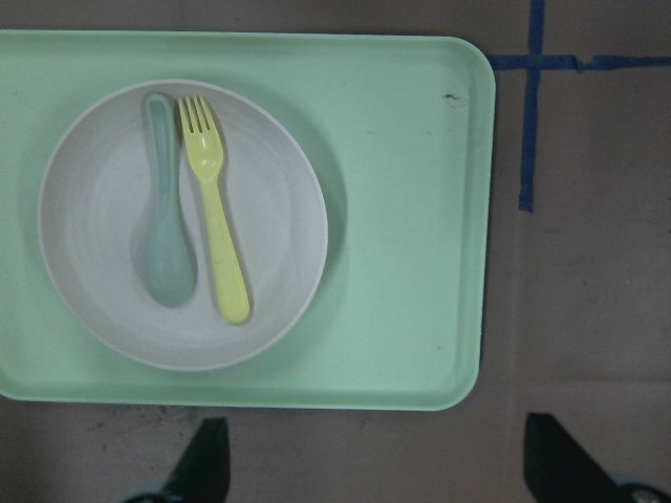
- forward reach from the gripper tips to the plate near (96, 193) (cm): 20
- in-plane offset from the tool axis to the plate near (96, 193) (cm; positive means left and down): (19, -8)
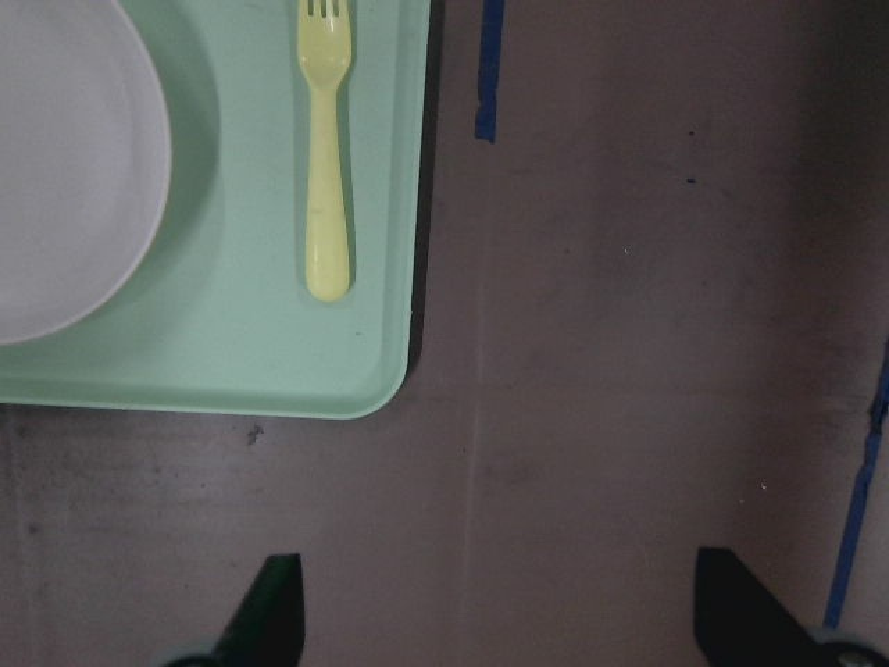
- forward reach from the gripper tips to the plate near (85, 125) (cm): 16
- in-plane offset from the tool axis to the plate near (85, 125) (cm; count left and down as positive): (19, -14)
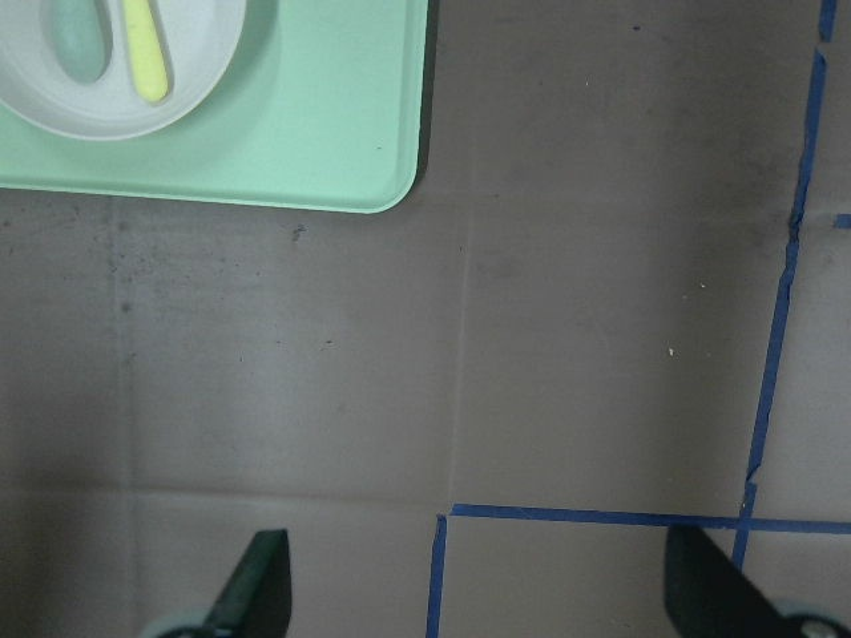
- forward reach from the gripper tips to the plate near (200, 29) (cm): 27
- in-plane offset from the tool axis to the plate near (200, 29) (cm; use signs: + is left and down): (17, -23)
